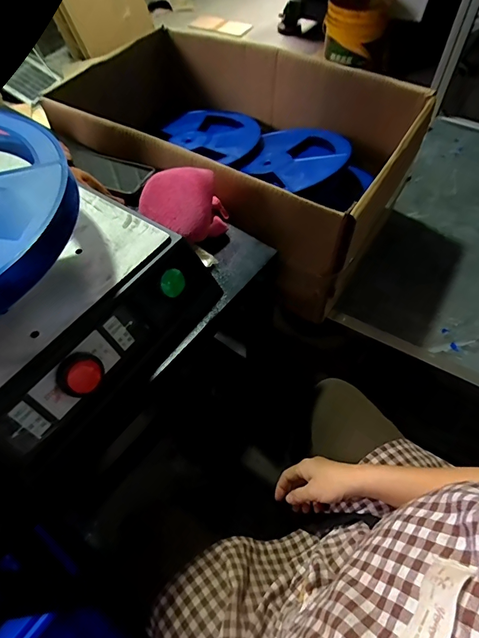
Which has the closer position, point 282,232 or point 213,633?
point 213,633

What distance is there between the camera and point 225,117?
953 mm

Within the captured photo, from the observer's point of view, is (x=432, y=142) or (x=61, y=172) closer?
(x=61, y=172)

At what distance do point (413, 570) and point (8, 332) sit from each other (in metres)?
0.396

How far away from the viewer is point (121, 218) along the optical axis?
0.472 metres

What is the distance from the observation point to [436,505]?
28.0 cm

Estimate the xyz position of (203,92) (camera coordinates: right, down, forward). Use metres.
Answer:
(-0.091, -0.571, 0.973)

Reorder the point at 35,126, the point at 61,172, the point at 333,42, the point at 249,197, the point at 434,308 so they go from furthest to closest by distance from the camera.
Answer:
the point at 333,42, the point at 434,308, the point at 249,197, the point at 35,126, the point at 61,172

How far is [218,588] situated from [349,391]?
353 mm

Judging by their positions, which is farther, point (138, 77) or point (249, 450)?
point (249, 450)

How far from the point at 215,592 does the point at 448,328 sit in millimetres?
590

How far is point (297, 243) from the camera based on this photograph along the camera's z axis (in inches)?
23.28

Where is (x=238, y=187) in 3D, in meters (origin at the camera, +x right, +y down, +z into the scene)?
(-0.001, -0.197, 0.579)

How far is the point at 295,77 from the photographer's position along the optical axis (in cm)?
80.9

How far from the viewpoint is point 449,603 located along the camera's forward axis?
21.2cm

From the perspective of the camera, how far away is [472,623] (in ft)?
0.653

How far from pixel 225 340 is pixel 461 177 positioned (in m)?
0.714

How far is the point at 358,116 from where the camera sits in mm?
782

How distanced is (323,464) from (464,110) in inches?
90.87

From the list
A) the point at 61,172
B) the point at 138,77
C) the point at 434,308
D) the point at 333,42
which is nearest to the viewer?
the point at 61,172

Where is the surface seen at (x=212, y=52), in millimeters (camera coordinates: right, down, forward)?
(-62, -616, 892)

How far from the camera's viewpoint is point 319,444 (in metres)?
0.652

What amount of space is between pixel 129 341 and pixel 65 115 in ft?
1.648
